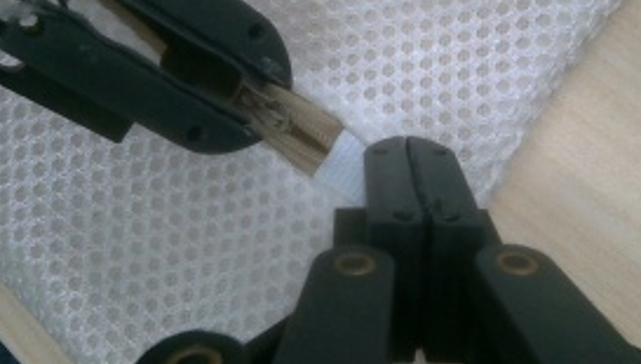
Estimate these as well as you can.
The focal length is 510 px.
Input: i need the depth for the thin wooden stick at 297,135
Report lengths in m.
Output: roughly 0.11 meters
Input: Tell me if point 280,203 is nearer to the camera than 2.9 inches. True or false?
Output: false
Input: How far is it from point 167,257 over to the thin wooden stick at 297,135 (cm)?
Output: roughly 4 centimeters
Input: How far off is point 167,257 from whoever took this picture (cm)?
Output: roughly 11 centimeters
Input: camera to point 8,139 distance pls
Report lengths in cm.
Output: roughly 12 centimeters
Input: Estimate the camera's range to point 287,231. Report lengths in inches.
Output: roughly 4 inches
